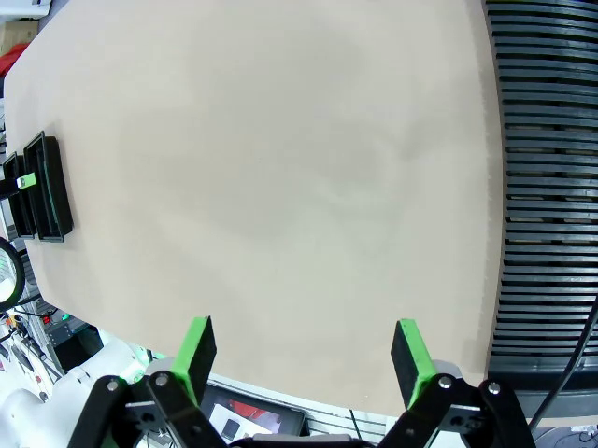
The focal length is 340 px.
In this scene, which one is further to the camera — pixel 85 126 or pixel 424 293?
pixel 85 126

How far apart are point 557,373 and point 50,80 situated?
781 millimetres

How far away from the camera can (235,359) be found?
391 millimetres

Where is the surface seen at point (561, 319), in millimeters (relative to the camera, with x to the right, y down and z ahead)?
(203, 67, 195)

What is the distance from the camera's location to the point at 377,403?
0.32 m

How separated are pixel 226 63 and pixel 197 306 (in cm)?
27.8

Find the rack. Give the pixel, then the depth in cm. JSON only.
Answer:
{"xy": [547, 178], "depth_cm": 17.8}

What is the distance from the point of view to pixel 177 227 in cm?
36.6

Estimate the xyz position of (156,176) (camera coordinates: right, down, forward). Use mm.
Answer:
(-163, -65, 358)

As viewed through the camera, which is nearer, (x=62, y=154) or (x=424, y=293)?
(x=424, y=293)

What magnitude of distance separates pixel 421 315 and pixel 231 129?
0.792ft

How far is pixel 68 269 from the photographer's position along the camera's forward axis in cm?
54.4

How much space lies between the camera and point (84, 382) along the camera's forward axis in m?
0.64

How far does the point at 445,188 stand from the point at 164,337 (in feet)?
1.37

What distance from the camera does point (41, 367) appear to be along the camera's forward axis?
1.34 meters

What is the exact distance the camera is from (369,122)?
0.24m

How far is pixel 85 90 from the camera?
38.1 cm

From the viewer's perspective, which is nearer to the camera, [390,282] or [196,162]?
[390,282]
